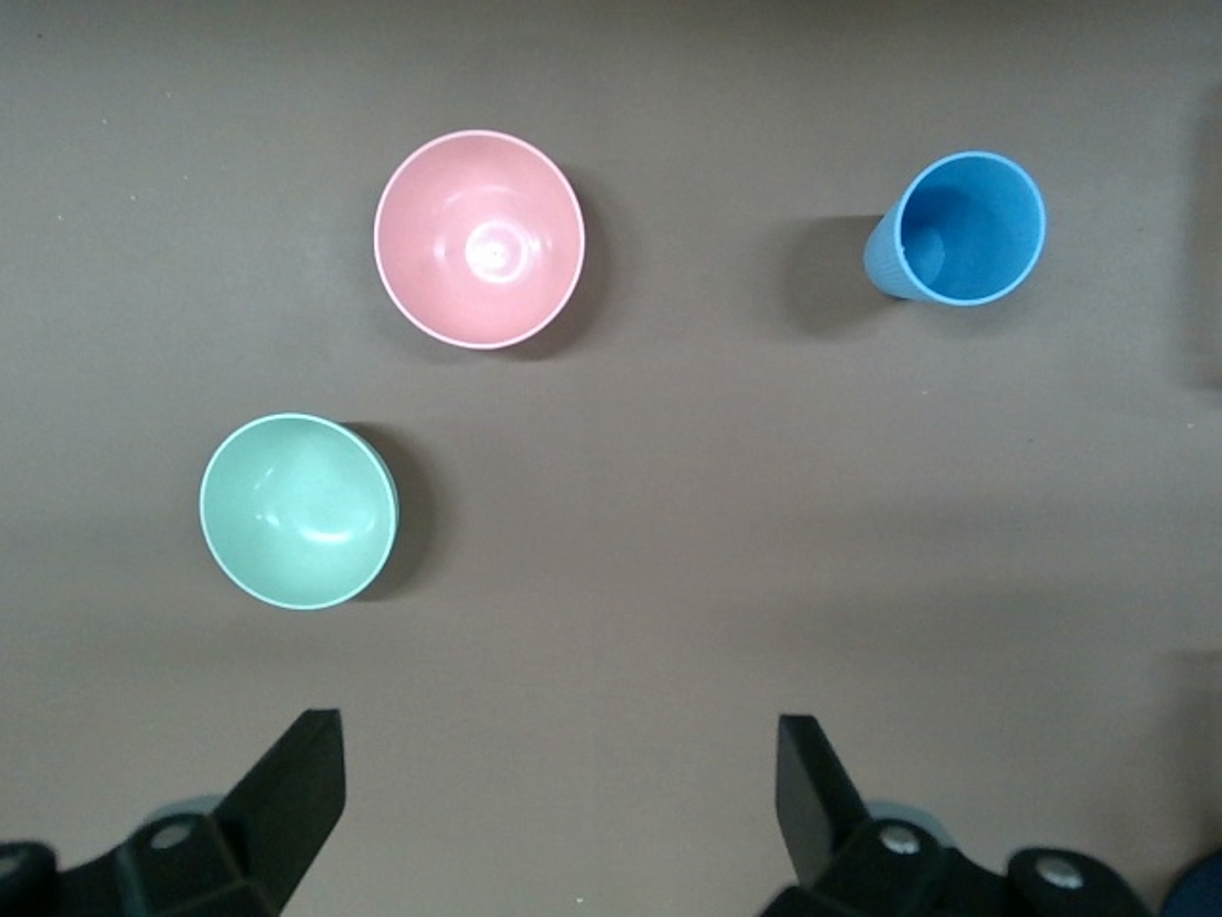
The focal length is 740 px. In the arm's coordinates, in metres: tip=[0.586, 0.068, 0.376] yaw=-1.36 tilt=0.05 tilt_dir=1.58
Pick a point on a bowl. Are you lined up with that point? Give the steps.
Bowl: pixel (478, 224)
Where the gripper would land: (622, 488)
Gap right in the picture: about -0.095 m
Gap up in the picture: about 0.186 m
Picture right, in the arm's axes = (cos(yaw), sin(yaw)) = (cos(-1.36), sin(-1.36)) = (0.209, -0.978)
Picture up, in the arm's axes = (-sin(yaw), cos(yaw)) = (0.978, 0.209)
Move = gap right * picture right + gap up * picture up = -0.095 * (0.209, -0.978) + 0.186 * (0.978, 0.209) = (0.162, 0.132) m
New position = tip + move = (0.586, 0.068) + (0.162, 0.132) = (0.748, 0.200) m
Length of the move = sqrt(0.162^2 + 0.132^2) = 0.209 m
Lined up (within 0.02 m)? 0.209 >= 0.02, so no
